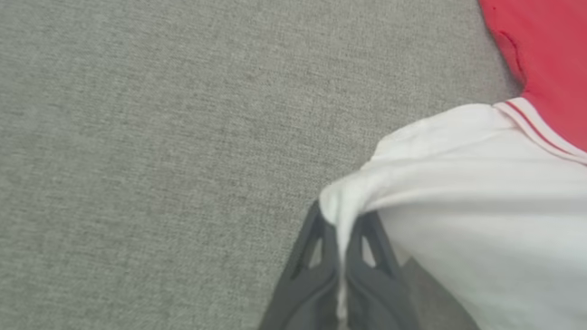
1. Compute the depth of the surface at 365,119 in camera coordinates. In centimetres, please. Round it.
about 19cm
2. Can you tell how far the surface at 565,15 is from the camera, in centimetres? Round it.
about 26cm
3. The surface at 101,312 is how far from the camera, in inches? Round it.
about 6in
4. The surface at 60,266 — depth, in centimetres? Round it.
about 15cm
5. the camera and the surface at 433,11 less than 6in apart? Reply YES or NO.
NO
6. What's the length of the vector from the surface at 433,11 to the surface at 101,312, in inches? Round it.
about 9in
